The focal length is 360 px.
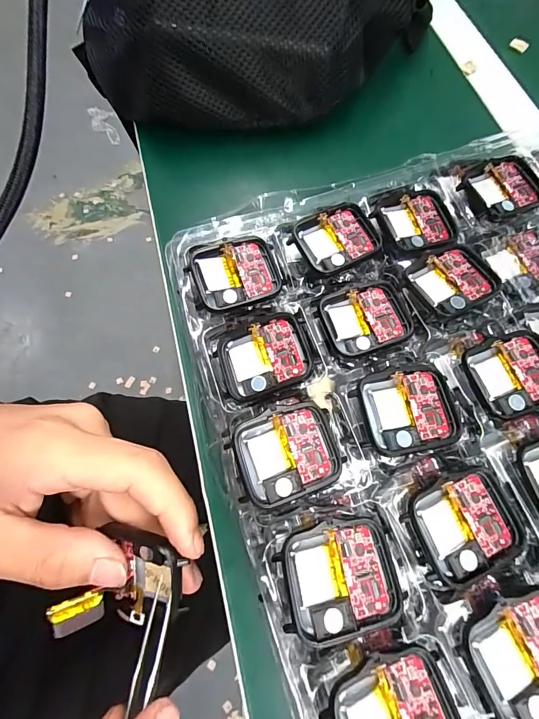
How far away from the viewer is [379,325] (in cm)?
18.5

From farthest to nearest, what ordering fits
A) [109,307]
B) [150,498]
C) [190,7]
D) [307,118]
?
[109,307] > [307,118] > [190,7] > [150,498]

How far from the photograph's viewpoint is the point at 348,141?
0.965 ft

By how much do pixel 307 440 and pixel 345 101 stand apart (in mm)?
265

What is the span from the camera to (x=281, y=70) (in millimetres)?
241

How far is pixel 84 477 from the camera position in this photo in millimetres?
152

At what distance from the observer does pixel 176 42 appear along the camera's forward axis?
226 mm

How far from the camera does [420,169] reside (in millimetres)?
209

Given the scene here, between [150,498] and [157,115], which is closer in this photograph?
[150,498]

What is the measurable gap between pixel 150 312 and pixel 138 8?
2.747 feet

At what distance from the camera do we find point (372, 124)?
29.1cm

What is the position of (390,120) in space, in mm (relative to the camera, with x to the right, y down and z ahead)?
(107, -211, 296)

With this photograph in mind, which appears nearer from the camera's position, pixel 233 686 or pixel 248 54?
pixel 248 54

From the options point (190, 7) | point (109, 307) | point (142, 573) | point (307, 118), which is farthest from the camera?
point (109, 307)

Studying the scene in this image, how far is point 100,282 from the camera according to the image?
1027mm

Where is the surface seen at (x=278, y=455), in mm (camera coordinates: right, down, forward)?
(5, 41, 166)

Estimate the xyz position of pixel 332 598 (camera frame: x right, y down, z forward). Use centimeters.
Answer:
(2.5, 9.2, 14.9)

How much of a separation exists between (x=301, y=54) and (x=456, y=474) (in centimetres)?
28.1

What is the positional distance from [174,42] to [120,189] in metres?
1.026

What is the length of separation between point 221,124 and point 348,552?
0.295 m

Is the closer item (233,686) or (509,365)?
(509,365)

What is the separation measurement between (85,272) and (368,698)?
1124 mm

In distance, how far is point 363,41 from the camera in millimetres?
245
